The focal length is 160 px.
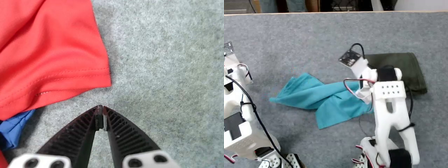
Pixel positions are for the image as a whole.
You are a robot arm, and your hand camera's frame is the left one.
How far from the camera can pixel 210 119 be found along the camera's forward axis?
0.471 feet

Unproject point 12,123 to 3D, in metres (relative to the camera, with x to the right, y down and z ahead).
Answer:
(-0.080, 0.034, 0.133)

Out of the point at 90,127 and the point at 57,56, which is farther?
the point at 57,56

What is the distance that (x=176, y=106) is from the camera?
14.5 cm

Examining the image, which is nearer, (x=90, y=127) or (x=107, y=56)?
(x=90, y=127)

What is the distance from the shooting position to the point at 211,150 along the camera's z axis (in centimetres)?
14.3

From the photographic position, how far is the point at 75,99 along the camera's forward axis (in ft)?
0.49

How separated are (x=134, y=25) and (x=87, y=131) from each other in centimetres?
10.3

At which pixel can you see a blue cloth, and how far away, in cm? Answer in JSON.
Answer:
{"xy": [14, 128], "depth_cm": 13.3}

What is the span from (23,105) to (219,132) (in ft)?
0.56

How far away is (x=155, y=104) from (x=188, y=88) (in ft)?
0.11

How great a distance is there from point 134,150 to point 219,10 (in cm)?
14.6

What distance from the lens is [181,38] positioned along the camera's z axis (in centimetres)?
14.5

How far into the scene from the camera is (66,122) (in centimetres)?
15.0

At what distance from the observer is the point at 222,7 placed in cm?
14.3

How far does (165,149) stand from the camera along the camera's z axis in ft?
0.48

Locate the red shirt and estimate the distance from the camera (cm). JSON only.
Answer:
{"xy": [45, 52], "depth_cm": 12.8}

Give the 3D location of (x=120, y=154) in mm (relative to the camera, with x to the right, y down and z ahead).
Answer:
(7, 37, 82)

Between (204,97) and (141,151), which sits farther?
(204,97)
